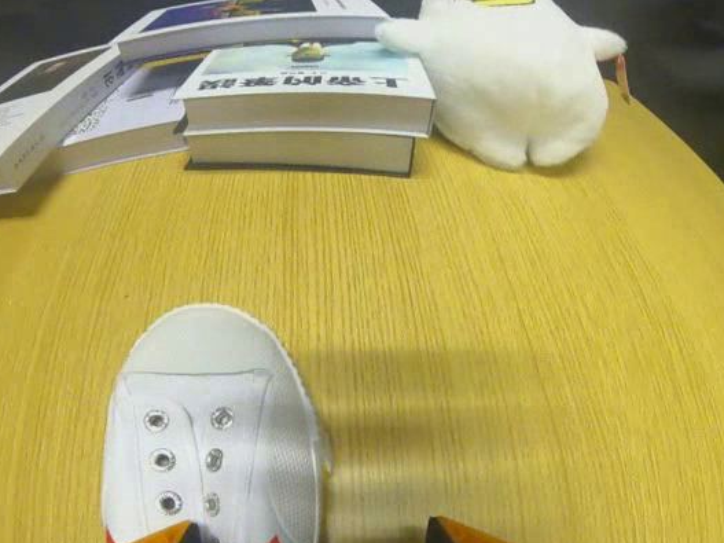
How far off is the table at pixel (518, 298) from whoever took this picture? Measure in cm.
The camera is 24.7 centimetres from the table at pixel (518, 298).

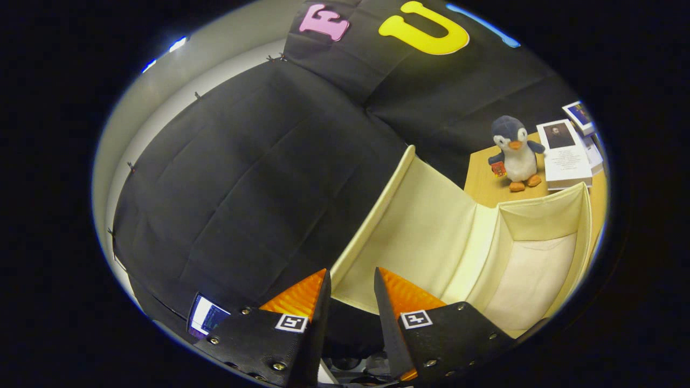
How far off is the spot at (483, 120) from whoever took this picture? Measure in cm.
The camera is 51.8 centimetres from the spot at (483, 120).

